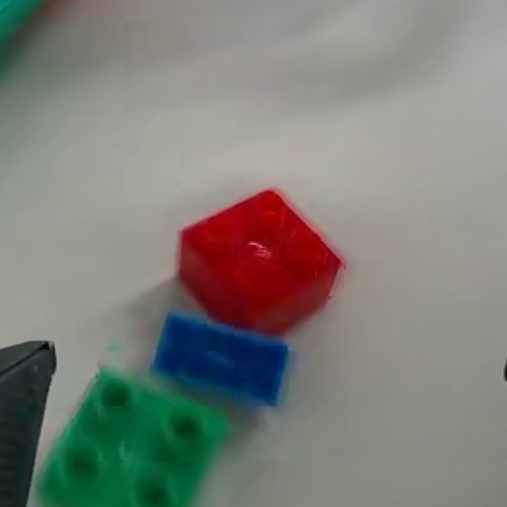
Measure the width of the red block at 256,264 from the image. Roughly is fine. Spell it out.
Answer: four centimetres
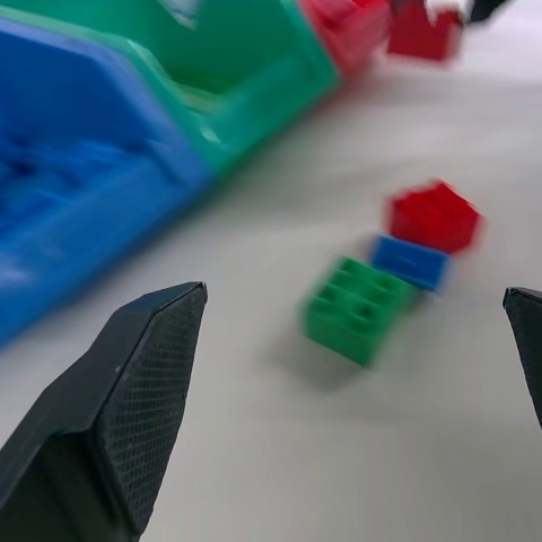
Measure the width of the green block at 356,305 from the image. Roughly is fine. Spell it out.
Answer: three centimetres
